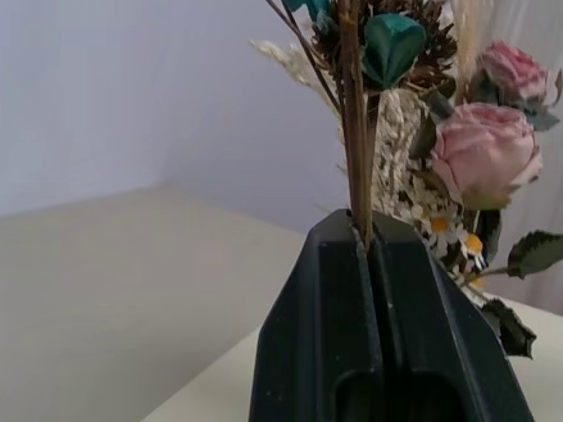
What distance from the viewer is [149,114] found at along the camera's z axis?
0.887 meters

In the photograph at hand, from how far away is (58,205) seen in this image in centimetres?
78.5

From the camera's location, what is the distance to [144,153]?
0.906m

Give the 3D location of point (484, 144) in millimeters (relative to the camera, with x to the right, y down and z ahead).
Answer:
(80, -26, 193)

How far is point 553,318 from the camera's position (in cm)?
69.7

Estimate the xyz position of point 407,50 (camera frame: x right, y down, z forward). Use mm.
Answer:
(23, -29, 90)

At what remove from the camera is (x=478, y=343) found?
0.213 feet

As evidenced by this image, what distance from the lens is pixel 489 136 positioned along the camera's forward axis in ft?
0.631

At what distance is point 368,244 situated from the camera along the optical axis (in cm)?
8.0

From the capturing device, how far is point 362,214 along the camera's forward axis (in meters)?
0.086

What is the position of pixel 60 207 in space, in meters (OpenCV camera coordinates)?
(-0.340, -0.007, 0.797)

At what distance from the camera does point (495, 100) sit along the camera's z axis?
0.735ft
